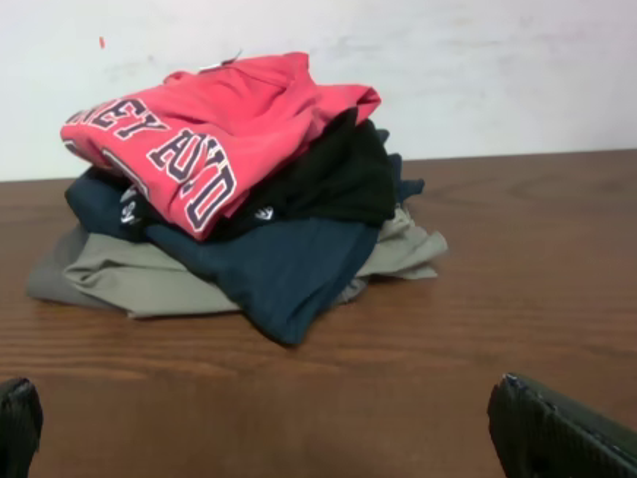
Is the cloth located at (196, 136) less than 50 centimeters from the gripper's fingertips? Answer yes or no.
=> Yes.
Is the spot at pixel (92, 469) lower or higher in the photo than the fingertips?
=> Lower.
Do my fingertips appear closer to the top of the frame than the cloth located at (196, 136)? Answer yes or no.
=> No.
